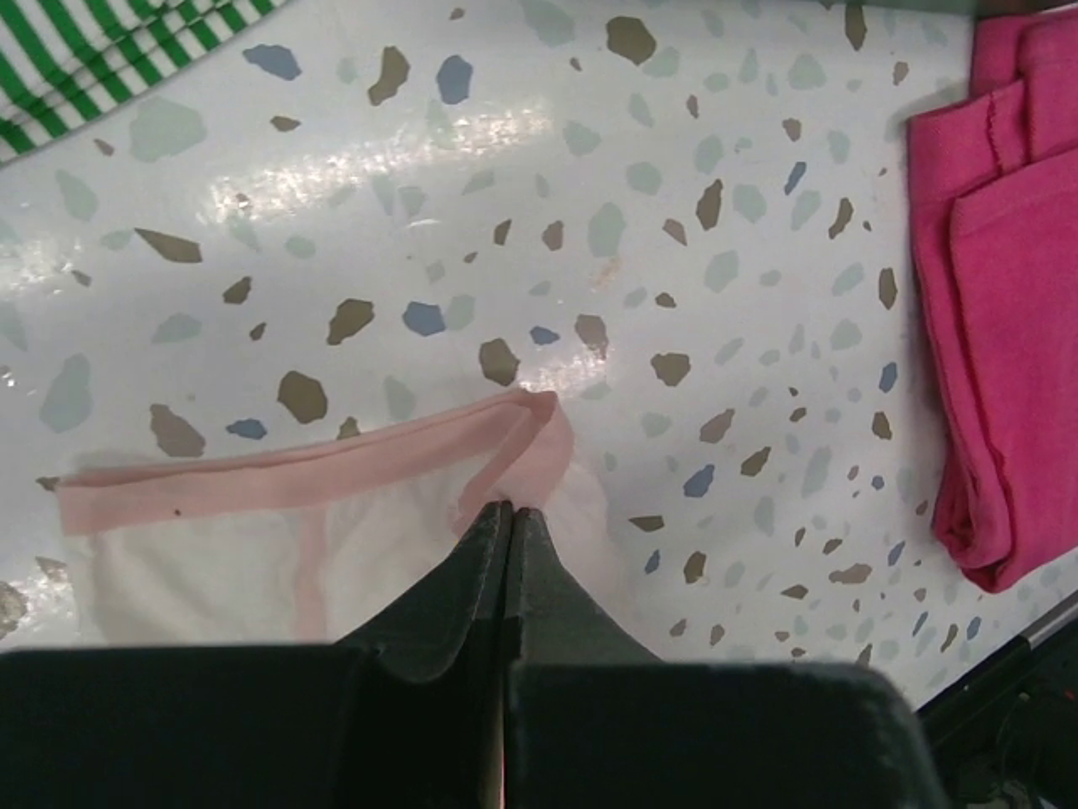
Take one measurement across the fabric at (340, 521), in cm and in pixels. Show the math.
Real size ≈ 19.1 cm
Endpoints: (68, 540), (605, 503)
Apparent size = √((605 - 68)² + (540 - 503)²) = 538 px
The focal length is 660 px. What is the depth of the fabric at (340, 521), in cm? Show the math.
Distance = focal length · real size / apparent size = 660 · 19.1 / 538 = 23.4 cm
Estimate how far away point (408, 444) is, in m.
0.24
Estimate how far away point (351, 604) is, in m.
0.24
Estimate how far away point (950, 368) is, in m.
0.32
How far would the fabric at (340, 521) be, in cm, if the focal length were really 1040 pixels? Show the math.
Distance = focal length · real size / apparent size = 1040 · 19.1 / 538 = 36.9 cm
